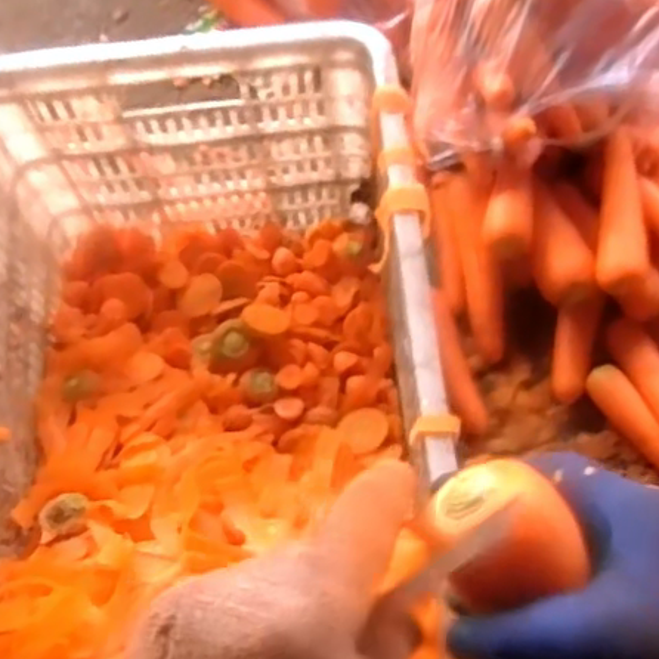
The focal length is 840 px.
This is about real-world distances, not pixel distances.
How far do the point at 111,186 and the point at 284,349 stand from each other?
220 mm

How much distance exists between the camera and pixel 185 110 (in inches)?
28.77

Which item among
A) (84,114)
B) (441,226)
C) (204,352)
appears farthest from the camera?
(441,226)

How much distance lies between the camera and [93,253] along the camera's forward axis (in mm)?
839

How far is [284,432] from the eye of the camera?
0.775 meters

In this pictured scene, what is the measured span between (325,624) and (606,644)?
10.1cm

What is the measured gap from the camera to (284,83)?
2.332 feet

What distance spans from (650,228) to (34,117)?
56.4cm

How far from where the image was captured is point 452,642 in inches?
12.10

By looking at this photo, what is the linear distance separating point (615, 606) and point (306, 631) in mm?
109

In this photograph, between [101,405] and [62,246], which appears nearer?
[101,405]

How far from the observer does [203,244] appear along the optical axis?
86.8 cm

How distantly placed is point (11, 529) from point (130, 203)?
33.1cm

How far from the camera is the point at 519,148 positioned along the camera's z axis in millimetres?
799

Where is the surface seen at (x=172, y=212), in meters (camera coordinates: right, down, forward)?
(-0.152, -0.114, 0.843)

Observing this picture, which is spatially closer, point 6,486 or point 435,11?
point 6,486

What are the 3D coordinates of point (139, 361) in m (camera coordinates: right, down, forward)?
(-0.172, 0.030, 0.787)

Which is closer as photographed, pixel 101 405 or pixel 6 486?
pixel 6 486

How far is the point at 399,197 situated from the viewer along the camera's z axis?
609 millimetres

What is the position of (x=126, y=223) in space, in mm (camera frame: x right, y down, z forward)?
(-195, -101, 839)

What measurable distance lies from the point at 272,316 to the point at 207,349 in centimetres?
7.1

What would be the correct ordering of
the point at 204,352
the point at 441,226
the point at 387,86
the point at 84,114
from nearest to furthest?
the point at 387,86, the point at 84,114, the point at 204,352, the point at 441,226

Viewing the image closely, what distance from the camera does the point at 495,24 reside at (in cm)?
77.5
